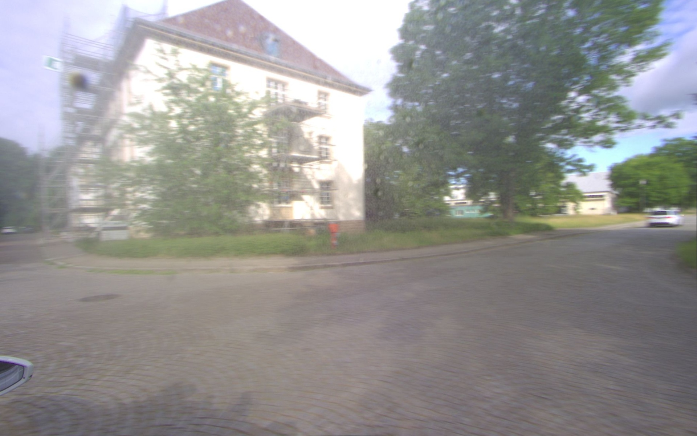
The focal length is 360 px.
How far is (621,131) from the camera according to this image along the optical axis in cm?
2173

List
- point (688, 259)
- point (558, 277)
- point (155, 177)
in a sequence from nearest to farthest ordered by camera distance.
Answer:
point (558, 277), point (688, 259), point (155, 177)

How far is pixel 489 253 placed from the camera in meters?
13.5

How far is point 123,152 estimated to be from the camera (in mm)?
27427

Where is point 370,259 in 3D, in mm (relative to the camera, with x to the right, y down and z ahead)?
(750, 1184, 12441)

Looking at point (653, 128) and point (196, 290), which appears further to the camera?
point (653, 128)

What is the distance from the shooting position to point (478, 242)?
18.1m

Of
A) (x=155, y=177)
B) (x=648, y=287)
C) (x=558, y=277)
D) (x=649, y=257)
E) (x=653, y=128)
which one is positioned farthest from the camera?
(x=653, y=128)

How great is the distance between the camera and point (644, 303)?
5.75 meters

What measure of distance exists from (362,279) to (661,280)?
670 cm

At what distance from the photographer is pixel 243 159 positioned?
16158 millimetres

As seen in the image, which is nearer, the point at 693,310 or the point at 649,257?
the point at 693,310

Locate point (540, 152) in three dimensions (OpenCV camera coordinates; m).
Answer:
(13.68, -4.95, 25.42)

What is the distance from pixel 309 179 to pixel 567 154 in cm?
2080

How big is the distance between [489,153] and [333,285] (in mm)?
17577

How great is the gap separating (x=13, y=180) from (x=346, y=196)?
279 ft

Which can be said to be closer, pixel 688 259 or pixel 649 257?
pixel 688 259

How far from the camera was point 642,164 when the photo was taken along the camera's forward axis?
7846 centimetres

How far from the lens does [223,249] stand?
13.5m

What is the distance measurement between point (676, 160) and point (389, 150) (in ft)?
280

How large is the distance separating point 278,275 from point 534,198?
178ft

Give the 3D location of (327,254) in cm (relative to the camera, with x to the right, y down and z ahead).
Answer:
(-81, 110, 1357)

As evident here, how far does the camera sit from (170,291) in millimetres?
7599
